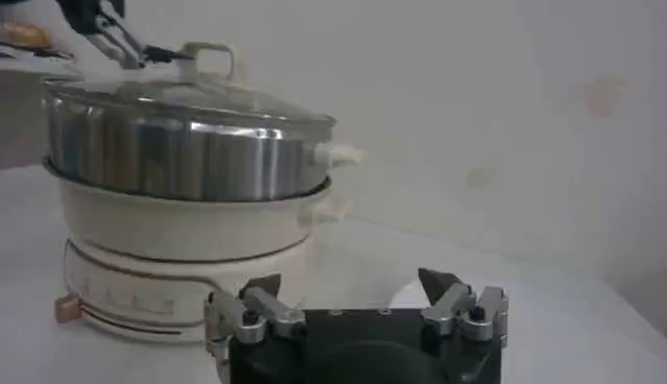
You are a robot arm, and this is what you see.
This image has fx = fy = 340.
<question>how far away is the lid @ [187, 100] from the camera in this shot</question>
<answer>Estimated at 273 millimeters.</answer>
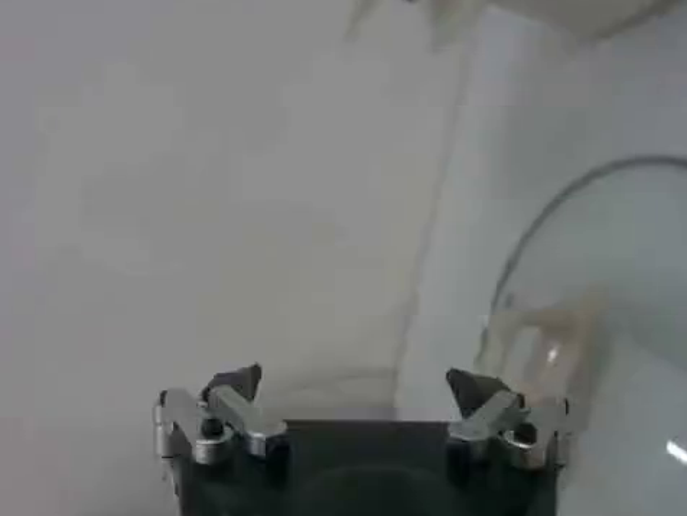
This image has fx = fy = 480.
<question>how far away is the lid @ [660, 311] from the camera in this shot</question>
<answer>Estimated at 260 millimeters.</answer>
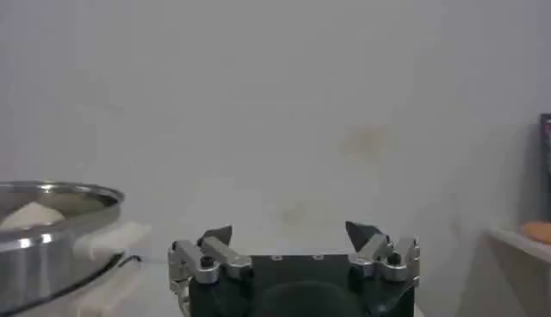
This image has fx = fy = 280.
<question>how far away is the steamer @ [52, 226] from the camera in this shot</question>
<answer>Estimated at 258 millimeters.</answer>
